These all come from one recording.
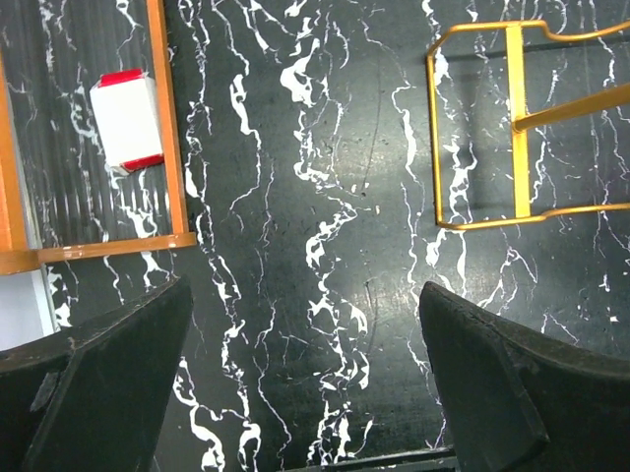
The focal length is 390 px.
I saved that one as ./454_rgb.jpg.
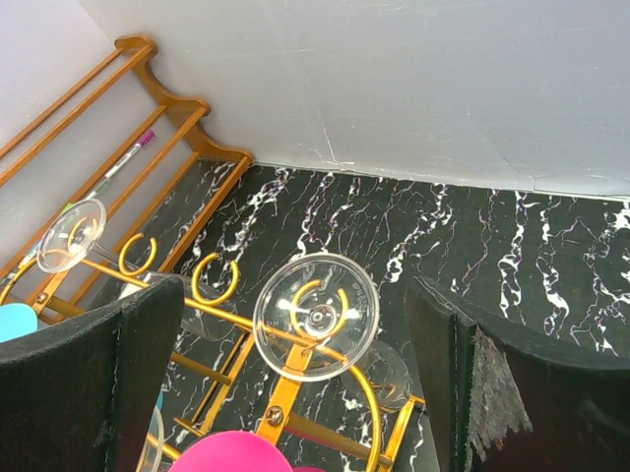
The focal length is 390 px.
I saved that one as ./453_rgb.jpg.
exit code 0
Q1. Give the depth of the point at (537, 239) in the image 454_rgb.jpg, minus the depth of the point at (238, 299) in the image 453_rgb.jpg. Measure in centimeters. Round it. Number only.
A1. -31

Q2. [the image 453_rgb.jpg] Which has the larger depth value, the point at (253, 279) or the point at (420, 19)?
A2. point at (253, 279)

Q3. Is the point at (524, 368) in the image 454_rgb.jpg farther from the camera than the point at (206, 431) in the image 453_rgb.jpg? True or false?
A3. false

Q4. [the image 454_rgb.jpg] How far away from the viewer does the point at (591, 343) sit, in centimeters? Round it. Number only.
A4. 35

